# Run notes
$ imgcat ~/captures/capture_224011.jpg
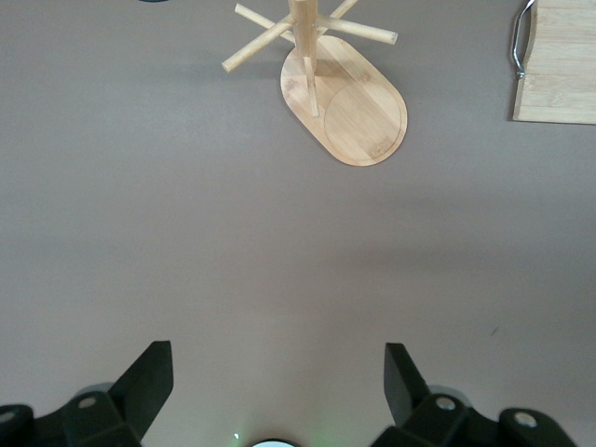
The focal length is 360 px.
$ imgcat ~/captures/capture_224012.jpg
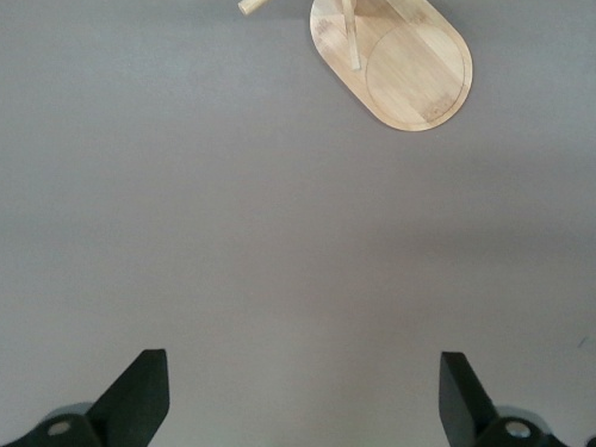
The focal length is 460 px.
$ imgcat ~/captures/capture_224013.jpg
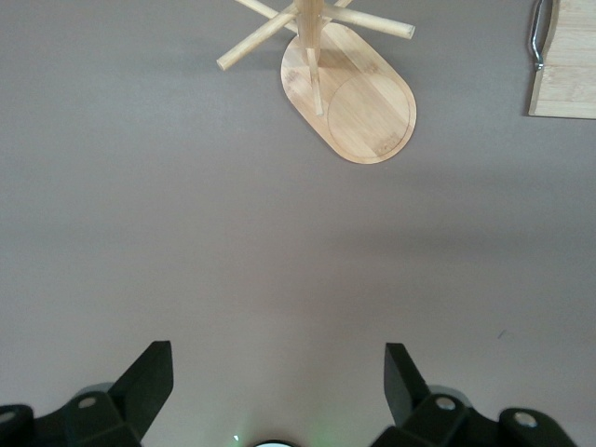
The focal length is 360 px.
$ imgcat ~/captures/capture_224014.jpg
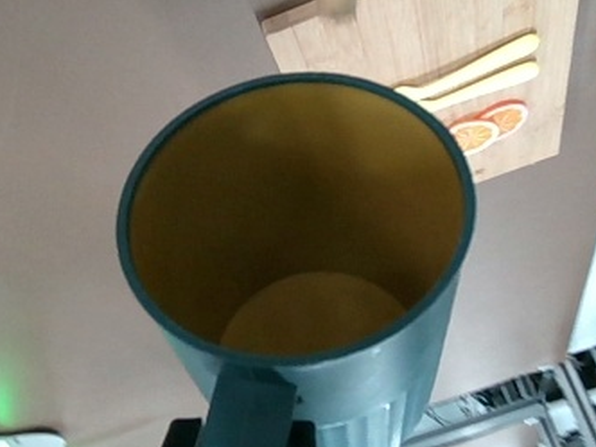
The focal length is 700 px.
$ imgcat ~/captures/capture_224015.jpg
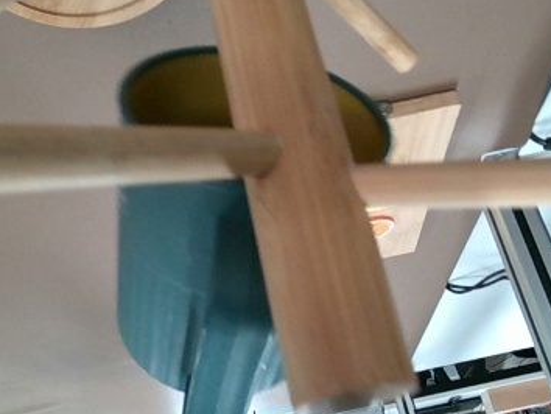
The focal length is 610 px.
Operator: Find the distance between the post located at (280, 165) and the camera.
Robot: Approx. 126 mm.
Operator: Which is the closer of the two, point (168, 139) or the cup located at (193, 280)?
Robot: Point (168, 139).
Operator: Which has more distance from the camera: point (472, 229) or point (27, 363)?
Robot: Point (27, 363).
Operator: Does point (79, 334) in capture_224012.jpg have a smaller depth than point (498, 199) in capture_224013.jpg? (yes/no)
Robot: No.
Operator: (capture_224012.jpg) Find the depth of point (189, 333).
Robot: Approx. 671 mm.
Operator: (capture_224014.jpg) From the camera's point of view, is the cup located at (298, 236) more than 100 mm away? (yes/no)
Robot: Yes.
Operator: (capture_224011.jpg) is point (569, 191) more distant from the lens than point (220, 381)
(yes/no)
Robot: No.
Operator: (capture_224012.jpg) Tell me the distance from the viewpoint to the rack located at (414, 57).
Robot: Approx. 536 mm.
